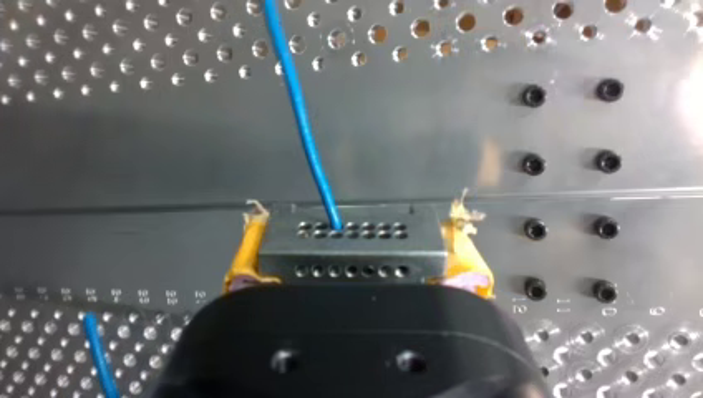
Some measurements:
Operator: distance from camera to the surface at <317, 45>?
A. 44.9 centimetres
B. 23.8 centimetres
Robot: B
Operator: Which is the more distant of the surface at <675, 82> and the surface at <312, 302>?
A. the surface at <312, 302>
B. the surface at <675, 82>
Robot: B
Operator: Need to know the nearer one: the surface at <115, 213> or the surface at <675, 310>.
A. the surface at <675, 310>
B. the surface at <115, 213>
Robot: A
Operator: For the log: distance between the surface at <345, 20> and the surface at <363, 329>?
A. 40.5 centimetres
B. 27.5 centimetres
C. 18.6 centimetres
Robot: C
Operator: What's the distance to the surface at <345, 20> from the camera position?
A. 15.7 centimetres
B. 23.1 centimetres
Robot: B
Operator: Let me know the depth of the surface at <363, 329>.
A. 7.7 centimetres
B. 4.2 centimetres
C. 1.3 centimetres
D. 2.3 centimetres
Robot: A
